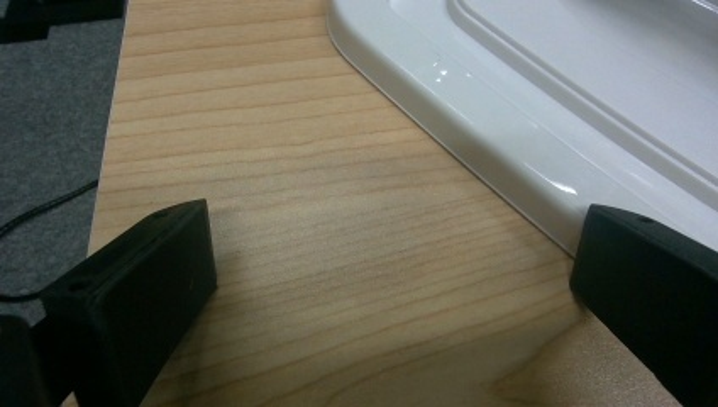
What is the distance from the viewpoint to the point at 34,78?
884 millimetres

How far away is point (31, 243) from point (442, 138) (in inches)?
35.51

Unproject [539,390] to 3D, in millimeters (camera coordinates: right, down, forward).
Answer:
(45, 47, 91)

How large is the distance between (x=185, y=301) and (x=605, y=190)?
0.371 feet

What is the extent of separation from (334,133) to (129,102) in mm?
71

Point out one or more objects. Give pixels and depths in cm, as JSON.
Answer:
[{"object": "white lid", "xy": [474, 102], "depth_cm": 11.7}]

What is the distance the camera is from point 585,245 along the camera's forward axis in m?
0.081

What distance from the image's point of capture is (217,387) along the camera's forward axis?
90 mm

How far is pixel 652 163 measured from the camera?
11.4 centimetres

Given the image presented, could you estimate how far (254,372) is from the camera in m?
0.091

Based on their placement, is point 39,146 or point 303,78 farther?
point 39,146

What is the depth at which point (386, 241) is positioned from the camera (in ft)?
0.350

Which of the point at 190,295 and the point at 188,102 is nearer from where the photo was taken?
the point at 190,295

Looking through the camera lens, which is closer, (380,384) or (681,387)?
(681,387)

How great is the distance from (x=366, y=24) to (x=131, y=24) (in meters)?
0.091

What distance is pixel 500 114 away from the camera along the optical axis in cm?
11.6

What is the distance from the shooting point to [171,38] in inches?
5.39

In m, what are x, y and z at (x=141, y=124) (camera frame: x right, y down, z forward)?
(-0.072, -0.026, 0.120)
